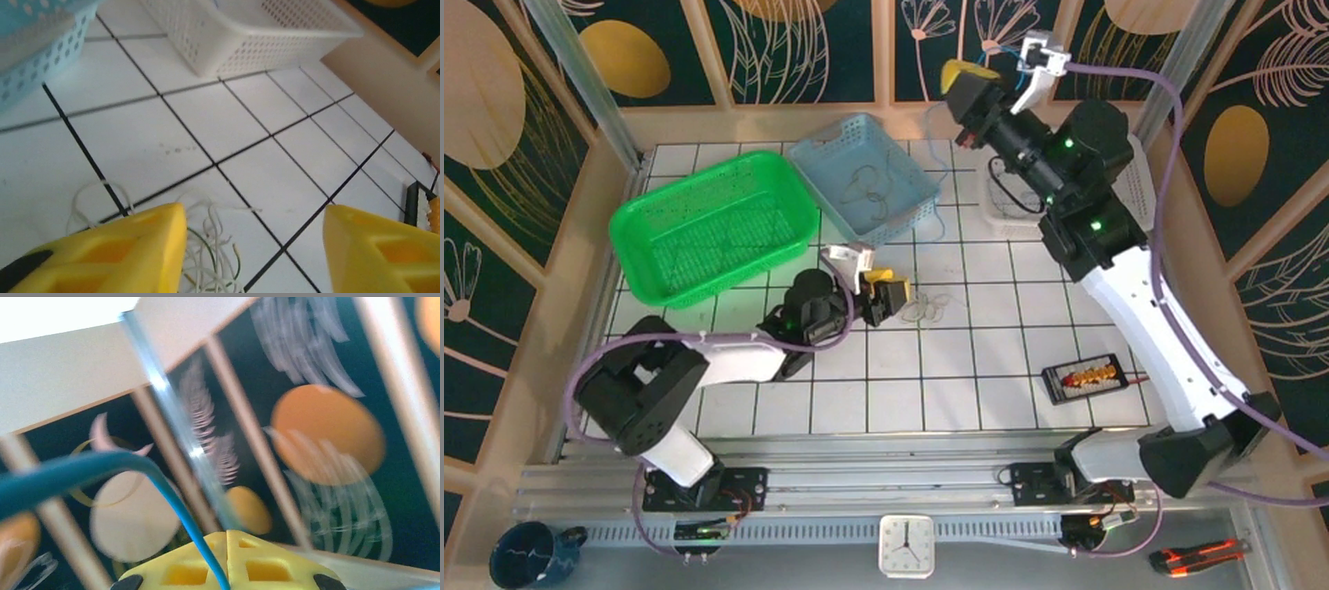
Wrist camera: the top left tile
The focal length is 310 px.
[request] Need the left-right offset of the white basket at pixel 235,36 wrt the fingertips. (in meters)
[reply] Should be 0.017 meters to the left.
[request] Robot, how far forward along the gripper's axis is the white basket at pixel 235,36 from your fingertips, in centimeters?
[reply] 24.9 centimeters ahead.
